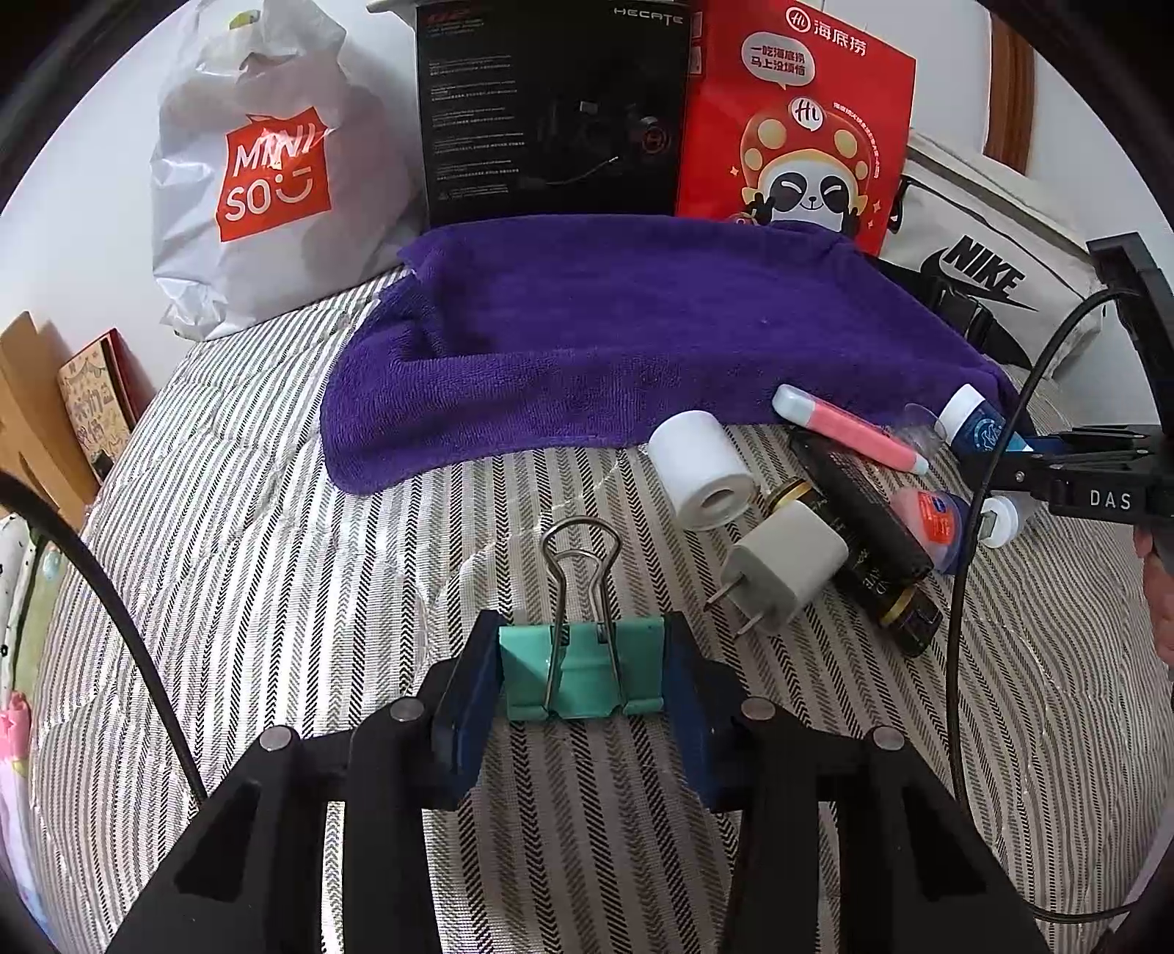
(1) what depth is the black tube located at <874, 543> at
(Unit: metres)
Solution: 0.128
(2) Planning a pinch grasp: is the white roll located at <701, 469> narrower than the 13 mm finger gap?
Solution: no
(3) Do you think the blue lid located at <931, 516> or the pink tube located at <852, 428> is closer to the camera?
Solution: blue lid
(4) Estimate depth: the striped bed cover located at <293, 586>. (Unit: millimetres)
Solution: 133
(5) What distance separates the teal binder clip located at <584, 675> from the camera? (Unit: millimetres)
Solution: 108
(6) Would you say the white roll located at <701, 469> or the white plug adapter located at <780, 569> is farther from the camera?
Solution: white roll
